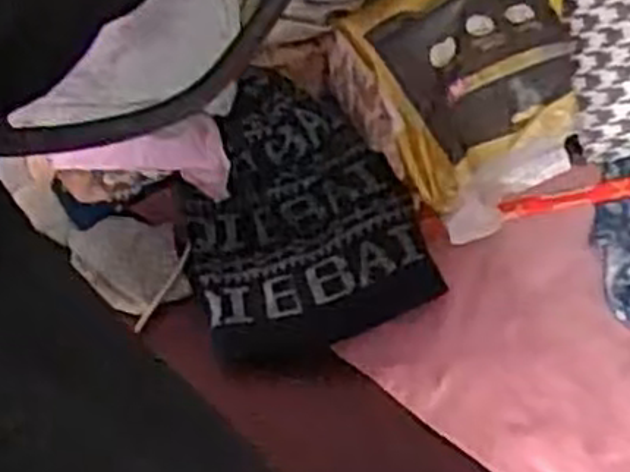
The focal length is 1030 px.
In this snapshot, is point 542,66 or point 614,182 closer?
point 542,66

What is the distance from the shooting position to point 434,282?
0.728 m

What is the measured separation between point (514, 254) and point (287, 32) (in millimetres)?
231

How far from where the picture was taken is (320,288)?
2.358ft

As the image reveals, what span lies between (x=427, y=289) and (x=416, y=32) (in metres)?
0.179

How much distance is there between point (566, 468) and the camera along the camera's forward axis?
0.684 metres

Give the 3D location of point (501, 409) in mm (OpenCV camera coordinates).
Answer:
(129, 120, 707)

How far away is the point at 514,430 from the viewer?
70.2 centimetres

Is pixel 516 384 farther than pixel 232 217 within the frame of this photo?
No

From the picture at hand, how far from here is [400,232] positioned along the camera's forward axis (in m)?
0.730

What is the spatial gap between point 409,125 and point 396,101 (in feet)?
0.063

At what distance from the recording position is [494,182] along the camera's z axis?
723 millimetres

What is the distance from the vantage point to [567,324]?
724mm

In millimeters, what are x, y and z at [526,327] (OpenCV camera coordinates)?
(149, 65, 725)

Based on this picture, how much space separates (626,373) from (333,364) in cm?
20.7

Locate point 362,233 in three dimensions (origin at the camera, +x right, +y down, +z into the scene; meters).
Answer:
(0.034, -0.001, 0.734)

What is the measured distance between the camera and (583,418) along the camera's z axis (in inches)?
27.26

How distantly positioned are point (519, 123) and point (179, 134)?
9.33 inches

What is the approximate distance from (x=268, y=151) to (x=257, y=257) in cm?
7.8

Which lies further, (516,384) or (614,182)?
(614,182)

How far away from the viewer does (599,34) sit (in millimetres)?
739
